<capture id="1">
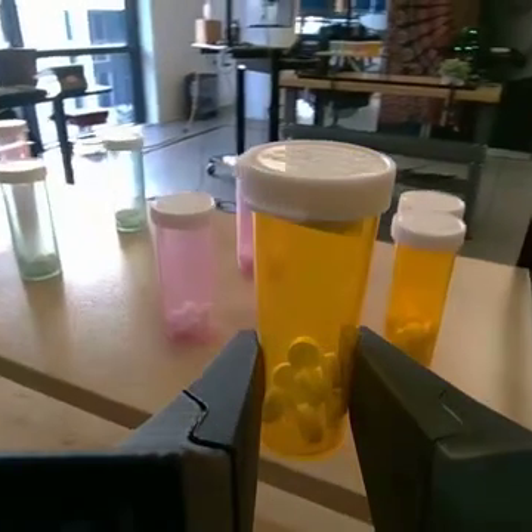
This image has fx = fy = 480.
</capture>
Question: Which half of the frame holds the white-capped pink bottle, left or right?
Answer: left

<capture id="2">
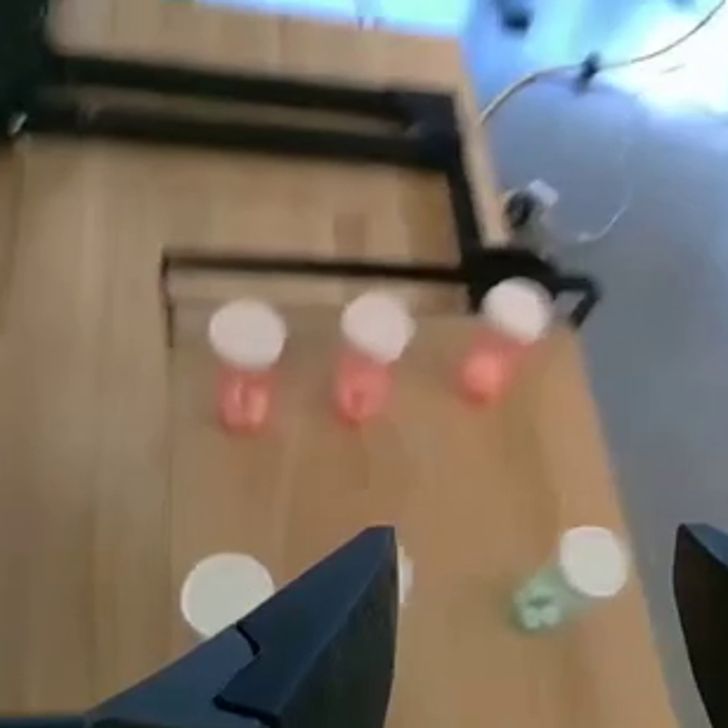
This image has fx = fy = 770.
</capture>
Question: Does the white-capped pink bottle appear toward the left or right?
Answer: right

